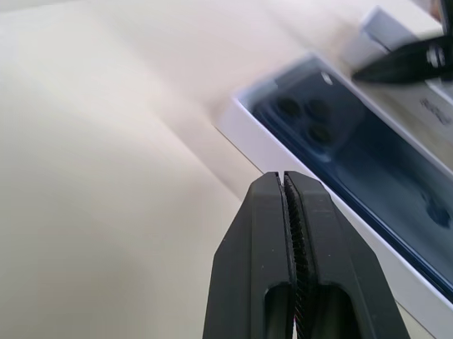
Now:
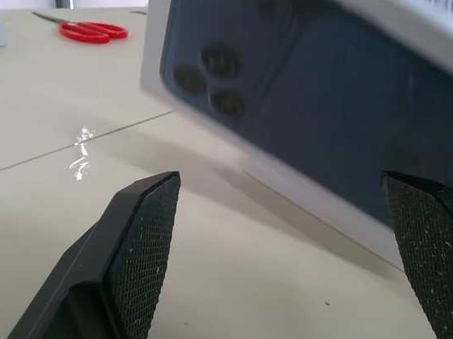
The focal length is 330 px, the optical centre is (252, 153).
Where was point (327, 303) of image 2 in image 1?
out of view
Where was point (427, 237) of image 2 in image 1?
on the gripper
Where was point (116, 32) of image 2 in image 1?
out of view
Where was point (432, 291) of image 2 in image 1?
on the gripper
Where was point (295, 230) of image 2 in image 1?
hidden
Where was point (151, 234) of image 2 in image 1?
on the gripper
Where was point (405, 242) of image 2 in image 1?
on the gripper
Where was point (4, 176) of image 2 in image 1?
out of view
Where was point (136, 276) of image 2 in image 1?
on the gripper
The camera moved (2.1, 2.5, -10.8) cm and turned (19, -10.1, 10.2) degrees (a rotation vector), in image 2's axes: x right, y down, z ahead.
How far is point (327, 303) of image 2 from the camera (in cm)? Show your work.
Same point in image 1: out of view, so can't triangulate
Estimated depth: about 17.1 cm
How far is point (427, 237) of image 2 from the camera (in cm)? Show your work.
Same point in image 1: it moves with the camera, so can't triangulate
Estimated depth: about 7.6 cm
